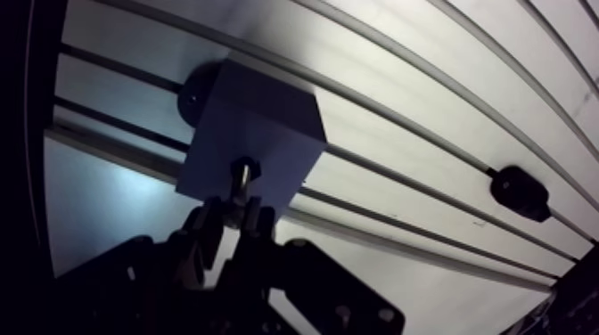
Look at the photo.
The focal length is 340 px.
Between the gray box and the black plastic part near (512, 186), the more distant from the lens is the black plastic part.
